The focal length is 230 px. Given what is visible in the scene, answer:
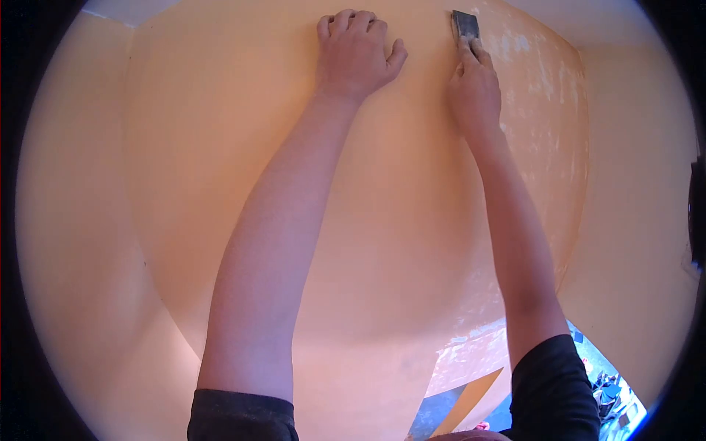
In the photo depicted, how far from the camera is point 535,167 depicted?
13.00 inches

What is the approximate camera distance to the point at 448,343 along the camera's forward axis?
1.428ft

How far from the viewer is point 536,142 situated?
1.038 feet

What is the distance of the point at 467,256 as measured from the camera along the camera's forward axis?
37.2cm

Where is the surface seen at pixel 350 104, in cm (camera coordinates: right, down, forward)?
(-1.2, -11.5, 21.6)

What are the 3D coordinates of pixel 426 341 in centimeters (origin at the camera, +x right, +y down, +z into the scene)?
(14.1, 27.7, 42.5)

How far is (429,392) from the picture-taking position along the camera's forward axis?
61.6 centimetres

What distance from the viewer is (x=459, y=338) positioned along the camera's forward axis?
0.439m

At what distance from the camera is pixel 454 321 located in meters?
0.414

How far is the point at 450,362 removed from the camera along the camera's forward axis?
0.560 meters

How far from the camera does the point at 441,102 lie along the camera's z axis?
27.3 cm
